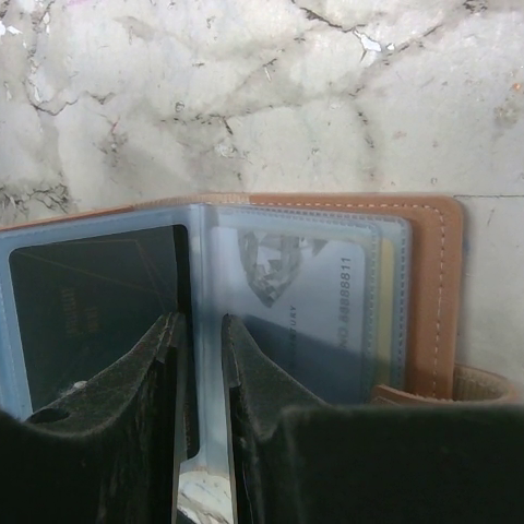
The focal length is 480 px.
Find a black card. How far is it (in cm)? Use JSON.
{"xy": [93, 300], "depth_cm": 13.2}
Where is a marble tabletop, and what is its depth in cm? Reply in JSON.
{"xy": [409, 98], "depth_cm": 11.0}
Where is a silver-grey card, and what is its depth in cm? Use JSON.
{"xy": [300, 295], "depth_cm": 12.8}
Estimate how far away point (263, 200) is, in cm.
14.0
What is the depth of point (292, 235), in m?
0.126
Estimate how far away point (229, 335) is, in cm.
12.4
